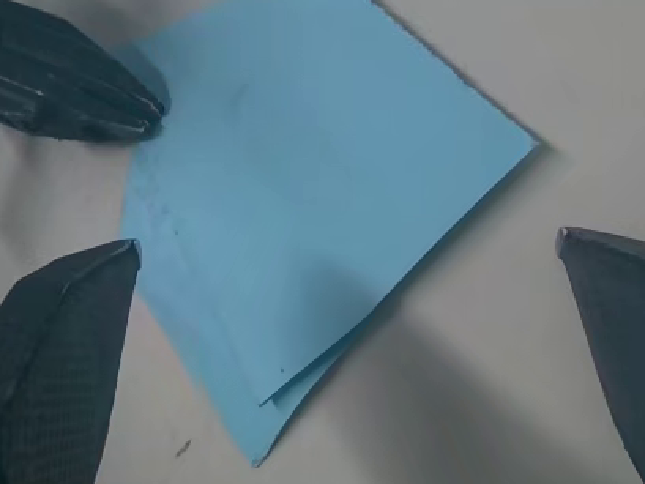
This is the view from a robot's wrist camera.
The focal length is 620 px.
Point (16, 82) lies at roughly 7 inches from the camera.
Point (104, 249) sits 4 inches from the camera.
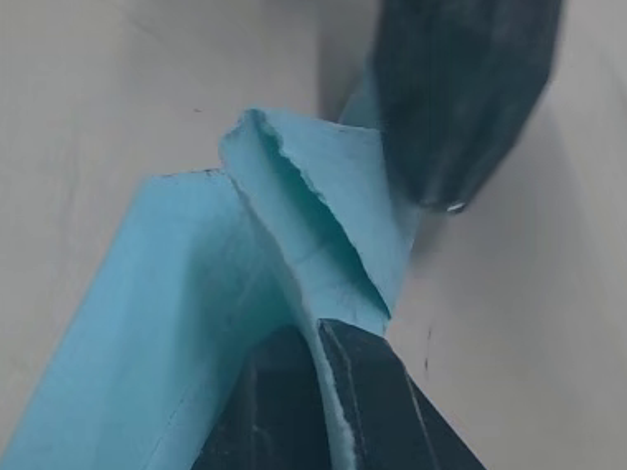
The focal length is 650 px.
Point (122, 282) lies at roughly 4 inches from the camera.
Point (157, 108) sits 5 inches from the camera.
